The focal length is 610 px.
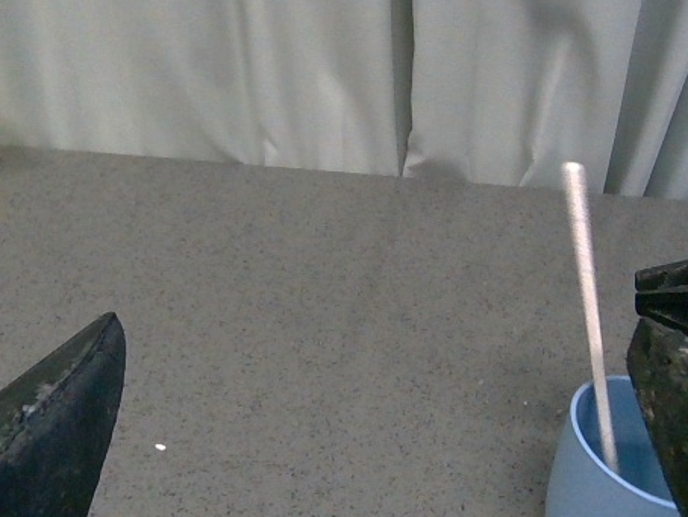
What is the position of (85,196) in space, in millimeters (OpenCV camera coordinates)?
(-271, -65, 621)

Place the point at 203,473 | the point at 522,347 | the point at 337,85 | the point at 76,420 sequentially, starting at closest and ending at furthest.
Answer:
the point at 76,420, the point at 203,473, the point at 522,347, the point at 337,85

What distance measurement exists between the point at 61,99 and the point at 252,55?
0.750ft

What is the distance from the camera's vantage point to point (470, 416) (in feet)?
1.392

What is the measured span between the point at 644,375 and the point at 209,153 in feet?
2.119

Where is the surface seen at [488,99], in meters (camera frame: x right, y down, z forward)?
(0.154, -0.170, 0.644)

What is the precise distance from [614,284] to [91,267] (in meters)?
0.471

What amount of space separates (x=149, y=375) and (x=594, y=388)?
292 millimetres

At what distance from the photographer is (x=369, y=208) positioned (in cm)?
64.5

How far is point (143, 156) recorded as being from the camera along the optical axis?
2.326 feet

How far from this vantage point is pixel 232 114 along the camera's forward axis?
2.175 ft

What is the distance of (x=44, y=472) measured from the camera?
0.242ft

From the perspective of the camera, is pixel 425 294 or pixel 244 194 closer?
pixel 425 294

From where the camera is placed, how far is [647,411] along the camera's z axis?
0.310 feet

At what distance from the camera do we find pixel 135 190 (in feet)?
2.105

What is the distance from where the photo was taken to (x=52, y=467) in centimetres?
7.6

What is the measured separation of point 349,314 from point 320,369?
66 mm

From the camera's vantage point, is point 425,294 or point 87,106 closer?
point 425,294

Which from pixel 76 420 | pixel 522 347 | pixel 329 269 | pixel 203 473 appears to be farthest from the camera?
pixel 329 269

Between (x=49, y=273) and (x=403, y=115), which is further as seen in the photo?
(x=403, y=115)

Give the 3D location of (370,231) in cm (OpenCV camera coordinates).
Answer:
(2.6, -2.8, 60.9)

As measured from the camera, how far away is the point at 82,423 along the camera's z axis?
0.082 meters

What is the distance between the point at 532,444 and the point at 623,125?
42.0 cm
